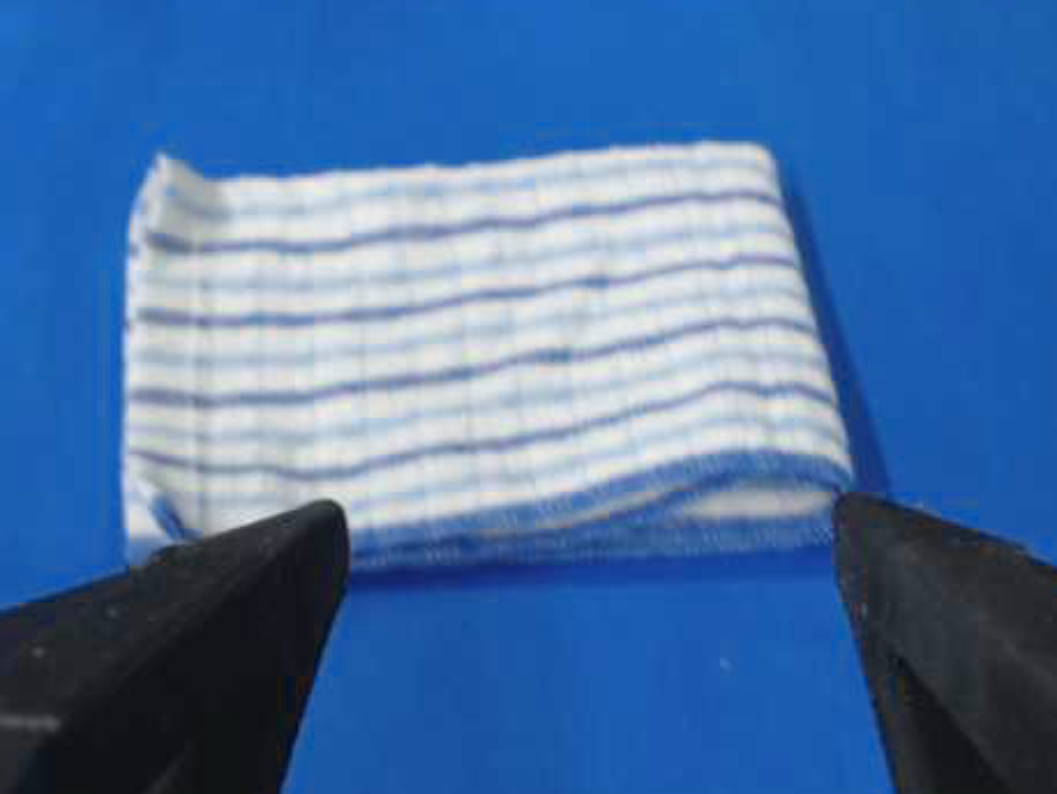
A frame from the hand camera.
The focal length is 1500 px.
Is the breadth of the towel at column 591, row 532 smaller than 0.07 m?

No

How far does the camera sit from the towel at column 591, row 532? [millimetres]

The depth is 348 mm.

